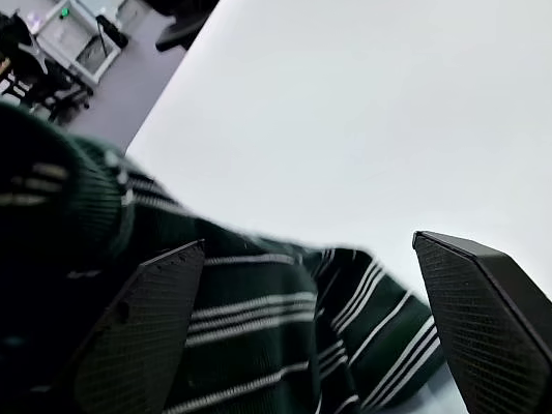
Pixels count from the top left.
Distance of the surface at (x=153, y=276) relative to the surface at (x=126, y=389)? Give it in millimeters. ~23mm
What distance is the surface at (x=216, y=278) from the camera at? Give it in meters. 0.108m.
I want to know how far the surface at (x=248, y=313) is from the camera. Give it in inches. I'd say 4.3in.
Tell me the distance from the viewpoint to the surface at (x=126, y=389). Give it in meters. Around 0.061m.
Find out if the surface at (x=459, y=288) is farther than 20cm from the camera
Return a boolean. False
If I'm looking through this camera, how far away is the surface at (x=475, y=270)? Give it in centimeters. It's about 6.4cm away.
